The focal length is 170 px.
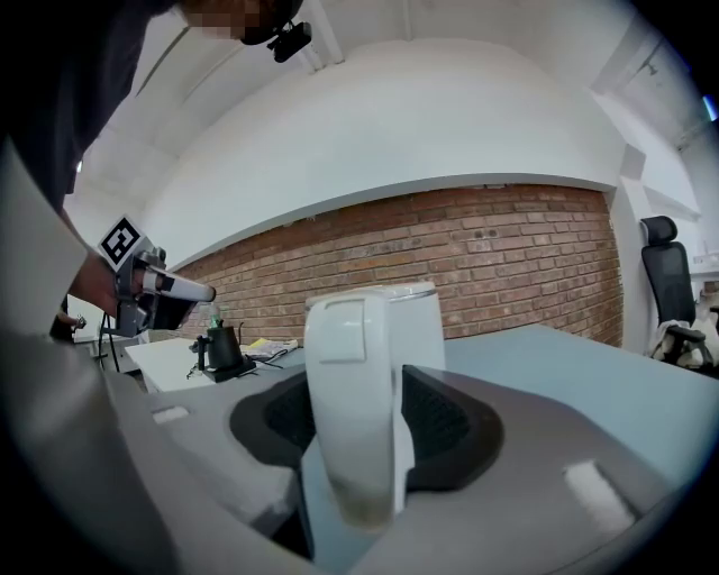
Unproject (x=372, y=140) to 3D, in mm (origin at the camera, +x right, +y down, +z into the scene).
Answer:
(41, -659, 630)

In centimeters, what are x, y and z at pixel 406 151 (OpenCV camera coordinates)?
(18.0, -57.3, 59.5)

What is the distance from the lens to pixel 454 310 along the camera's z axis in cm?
67.1

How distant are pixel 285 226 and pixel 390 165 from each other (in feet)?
2.048

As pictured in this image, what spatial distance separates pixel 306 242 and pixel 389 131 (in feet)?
2.194

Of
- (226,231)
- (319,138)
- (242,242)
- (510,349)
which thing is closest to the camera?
(510,349)

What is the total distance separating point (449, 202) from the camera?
679mm

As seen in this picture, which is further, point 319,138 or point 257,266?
point 257,266

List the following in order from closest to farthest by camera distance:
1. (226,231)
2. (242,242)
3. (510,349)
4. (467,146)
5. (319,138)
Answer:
(510,349) < (467,146) < (319,138) < (226,231) < (242,242)

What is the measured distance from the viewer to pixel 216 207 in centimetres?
86.7

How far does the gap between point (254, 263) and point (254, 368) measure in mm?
644

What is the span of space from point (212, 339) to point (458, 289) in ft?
3.185

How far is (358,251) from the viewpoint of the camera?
77.5 centimetres

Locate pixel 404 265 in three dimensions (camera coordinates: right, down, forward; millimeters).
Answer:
(181, -93, 725)

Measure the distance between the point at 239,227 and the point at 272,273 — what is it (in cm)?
32.2

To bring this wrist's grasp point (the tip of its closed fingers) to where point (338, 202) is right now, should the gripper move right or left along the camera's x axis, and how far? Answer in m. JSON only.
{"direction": "left", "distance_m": 0.102}

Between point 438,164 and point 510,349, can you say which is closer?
point 510,349

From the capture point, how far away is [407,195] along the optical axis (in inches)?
28.48

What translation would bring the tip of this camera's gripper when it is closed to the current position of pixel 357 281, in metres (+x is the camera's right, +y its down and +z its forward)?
(-0.018, -0.079, 0.667)

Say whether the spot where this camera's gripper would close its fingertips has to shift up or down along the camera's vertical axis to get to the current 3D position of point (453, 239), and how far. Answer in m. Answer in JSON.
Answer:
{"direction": "up", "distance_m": 0.258}

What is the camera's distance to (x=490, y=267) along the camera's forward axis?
2.087 feet

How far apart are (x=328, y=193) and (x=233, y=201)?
0.669 metres

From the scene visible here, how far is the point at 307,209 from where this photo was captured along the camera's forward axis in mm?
724

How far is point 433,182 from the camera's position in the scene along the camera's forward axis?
0.601 meters

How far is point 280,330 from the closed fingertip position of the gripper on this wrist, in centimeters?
91.1

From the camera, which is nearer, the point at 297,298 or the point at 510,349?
the point at 510,349

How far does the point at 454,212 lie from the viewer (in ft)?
2.214
